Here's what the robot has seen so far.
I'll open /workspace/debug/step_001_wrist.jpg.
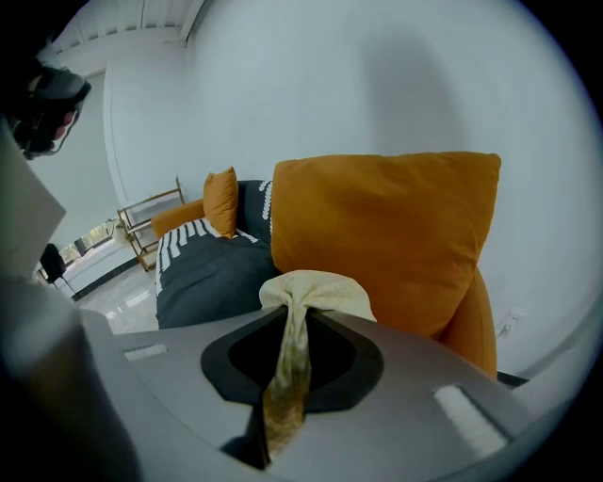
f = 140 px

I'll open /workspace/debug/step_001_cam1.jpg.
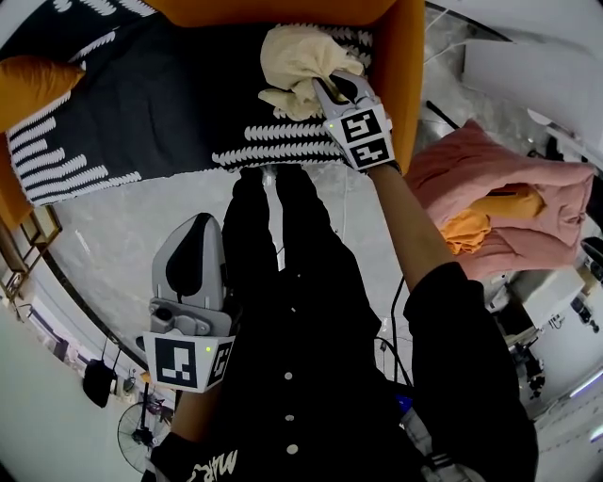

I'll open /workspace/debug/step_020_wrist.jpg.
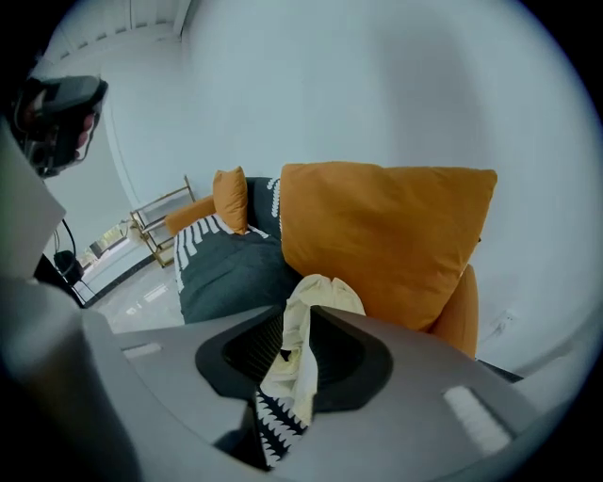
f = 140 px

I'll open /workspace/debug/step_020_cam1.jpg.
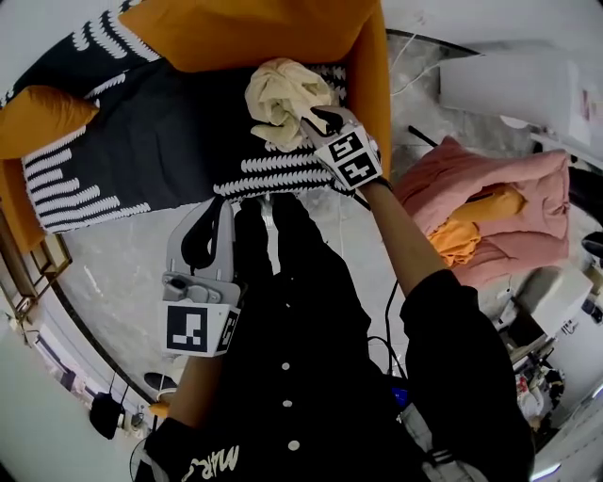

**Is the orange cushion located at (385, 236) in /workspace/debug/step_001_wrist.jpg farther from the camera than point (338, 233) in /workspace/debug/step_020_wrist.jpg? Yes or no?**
no

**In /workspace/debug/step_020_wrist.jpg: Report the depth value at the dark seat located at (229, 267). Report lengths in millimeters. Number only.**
560

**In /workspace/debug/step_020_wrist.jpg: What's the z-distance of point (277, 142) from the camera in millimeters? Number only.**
554

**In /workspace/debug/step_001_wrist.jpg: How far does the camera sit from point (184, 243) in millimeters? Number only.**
719

